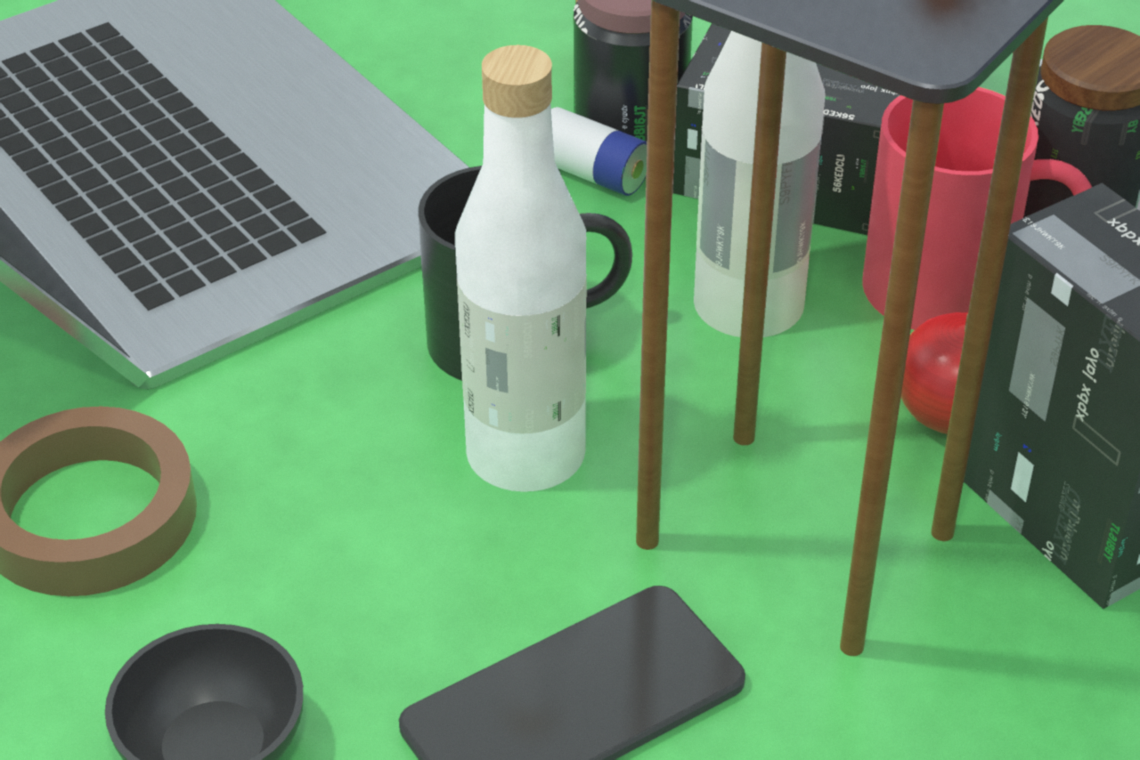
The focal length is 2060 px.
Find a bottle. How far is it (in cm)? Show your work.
Location: (522, 288)
Edges: (457, 268), (585, 268)
Size in the image = 585 - 457 = 128 px
Physical size ≈ 5.8 cm
Depth = focal length * physical size / size in the image = 2060 * 5.8 / 128 = 93.3 cm
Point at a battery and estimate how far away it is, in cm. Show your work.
Location: (598, 152)
Edges: (584, 178), (605, 125)
Size in the image = sqrt((605 - 584)^2 + (178 - 125)^2) = 57 px
Physical size ≈ 3.2 cm
Depth = focal length * physical size / size in the image = 2060 * 3.2 / 57 = 115.6 cm
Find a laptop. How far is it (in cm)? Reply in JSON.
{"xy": [197, 177], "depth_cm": 118.0}
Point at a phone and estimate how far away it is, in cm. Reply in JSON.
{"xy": [582, 689], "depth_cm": 91.3}
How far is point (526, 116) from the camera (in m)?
0.880
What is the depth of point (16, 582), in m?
0.969
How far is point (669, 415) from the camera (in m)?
1.054
